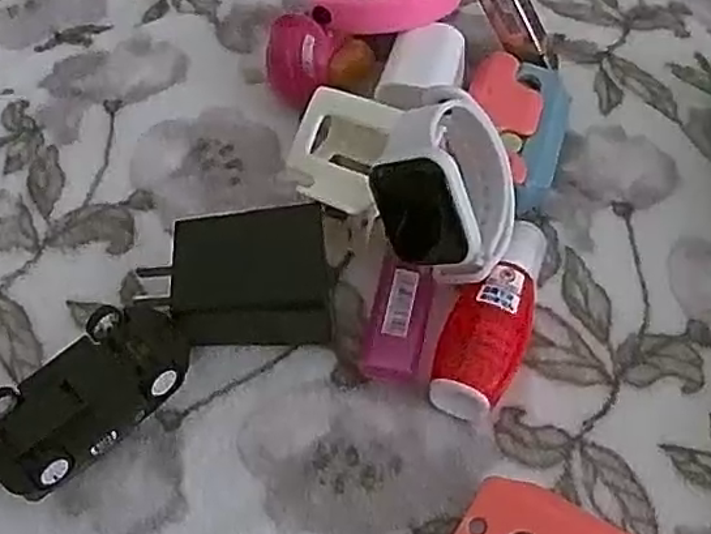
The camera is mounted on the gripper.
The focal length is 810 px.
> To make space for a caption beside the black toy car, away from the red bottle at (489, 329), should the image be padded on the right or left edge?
left
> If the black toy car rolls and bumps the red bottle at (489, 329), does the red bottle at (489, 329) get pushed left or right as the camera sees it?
right
